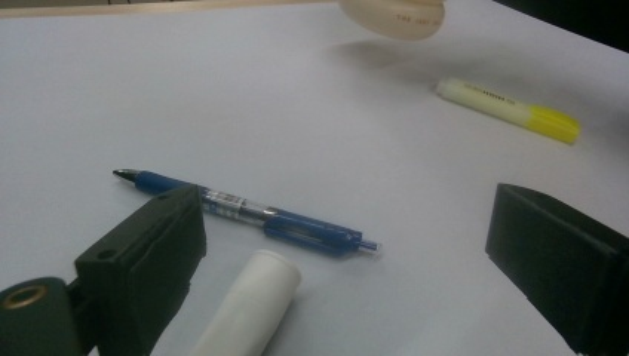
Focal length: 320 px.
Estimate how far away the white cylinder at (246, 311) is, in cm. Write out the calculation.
Real size ≈ 2.3 cm
Endpoints: (224, 298), (275, 328)
Size in pixels = √((275 − 224)² + (328 − 298)²) = 59 px
Distance from the camera = focal length × real size ÷ size in pixels = 320 × 2.3 ÷ 59 = 12.5 cm
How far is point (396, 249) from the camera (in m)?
0.17
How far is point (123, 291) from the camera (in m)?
0.06
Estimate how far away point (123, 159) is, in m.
0.20
